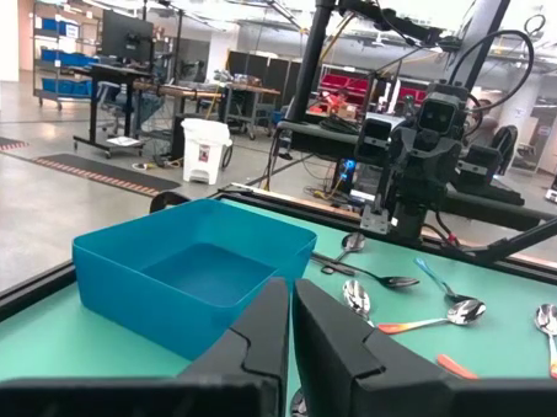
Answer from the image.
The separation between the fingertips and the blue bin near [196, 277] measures 396 mm.
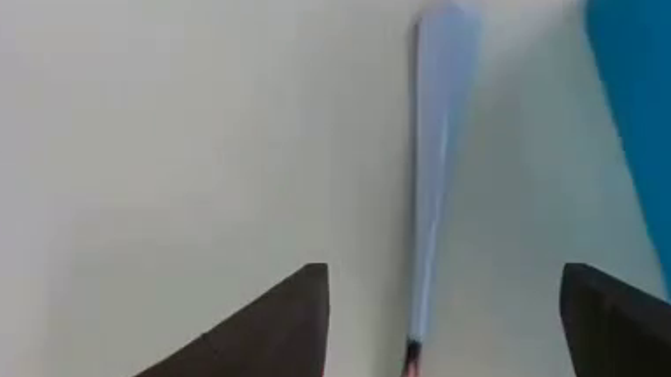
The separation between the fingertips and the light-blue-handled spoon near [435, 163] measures 62 mm.
